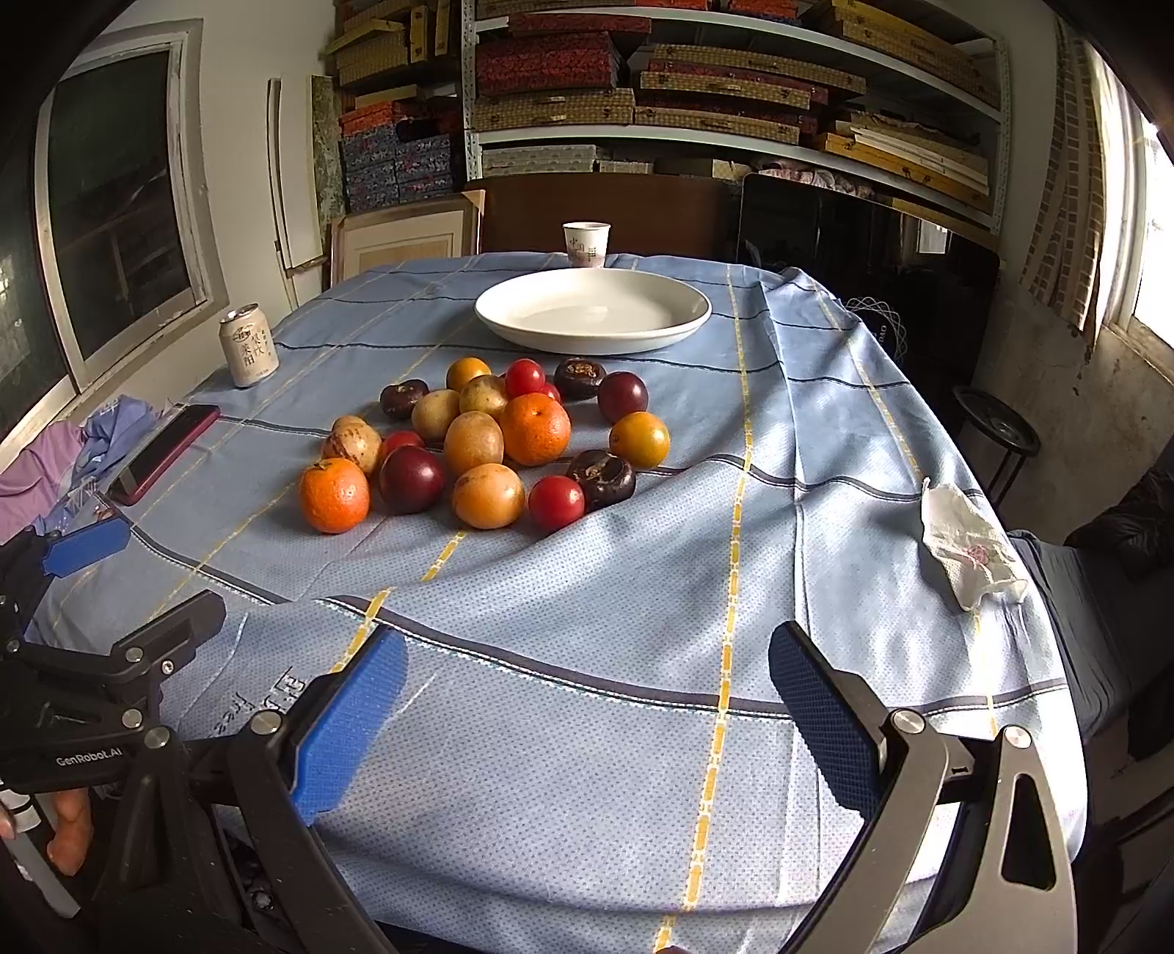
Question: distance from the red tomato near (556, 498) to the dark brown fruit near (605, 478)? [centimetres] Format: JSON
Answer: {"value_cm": 3.4}

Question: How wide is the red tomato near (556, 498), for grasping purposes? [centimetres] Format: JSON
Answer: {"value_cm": 3.1}

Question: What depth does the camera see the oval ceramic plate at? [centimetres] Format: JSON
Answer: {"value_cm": 50.9}

